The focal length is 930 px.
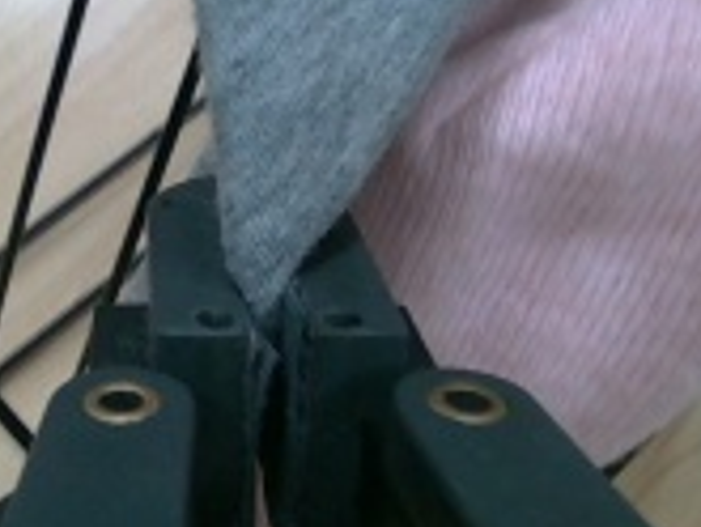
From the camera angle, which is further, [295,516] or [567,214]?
[567,214]

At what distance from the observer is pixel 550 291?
10.5cm

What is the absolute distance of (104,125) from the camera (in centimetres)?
29.6

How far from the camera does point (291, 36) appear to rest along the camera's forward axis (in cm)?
8.1

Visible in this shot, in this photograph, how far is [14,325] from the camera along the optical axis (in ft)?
0.84

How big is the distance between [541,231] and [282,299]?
0.03 m

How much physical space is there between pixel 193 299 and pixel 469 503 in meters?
0.03

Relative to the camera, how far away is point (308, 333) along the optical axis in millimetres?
83

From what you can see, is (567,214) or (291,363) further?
(567,214)

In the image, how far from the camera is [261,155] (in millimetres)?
86

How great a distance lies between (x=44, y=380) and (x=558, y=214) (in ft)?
0.59

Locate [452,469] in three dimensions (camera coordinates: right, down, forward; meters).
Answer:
(0.006, 0.014, 0.066)

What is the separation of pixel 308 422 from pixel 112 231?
0.20m

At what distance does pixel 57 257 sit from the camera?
0.879ft

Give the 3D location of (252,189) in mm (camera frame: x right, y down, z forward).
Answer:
(-9, -7, 87)

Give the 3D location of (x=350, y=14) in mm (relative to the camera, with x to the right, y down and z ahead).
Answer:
(0, -21, 80)

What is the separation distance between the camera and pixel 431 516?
0.220 feet

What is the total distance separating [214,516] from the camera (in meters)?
0.08

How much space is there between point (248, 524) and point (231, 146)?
34 millimetres

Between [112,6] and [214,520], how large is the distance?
28.0cm
